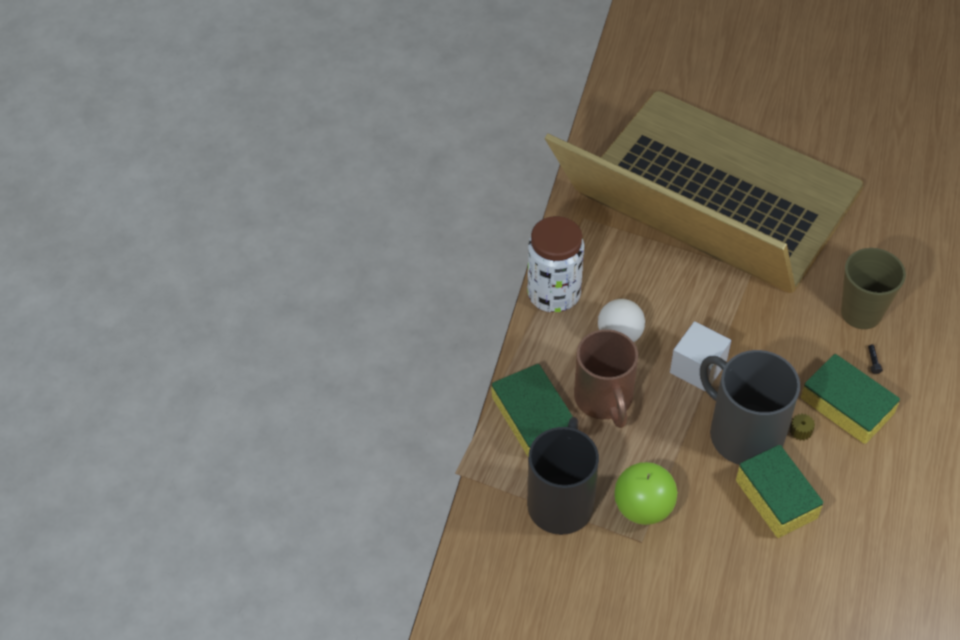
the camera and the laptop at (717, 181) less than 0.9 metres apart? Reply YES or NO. NO.
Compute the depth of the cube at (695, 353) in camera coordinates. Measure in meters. 1.74 metres.
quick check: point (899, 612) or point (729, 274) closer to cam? Point (899, 612).
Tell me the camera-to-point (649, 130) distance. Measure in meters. 2.00 metres.
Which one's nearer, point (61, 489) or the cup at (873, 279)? The cup at (873, 279).
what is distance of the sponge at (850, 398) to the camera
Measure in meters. 1.72 metres.
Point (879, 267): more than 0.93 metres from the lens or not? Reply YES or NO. YES.
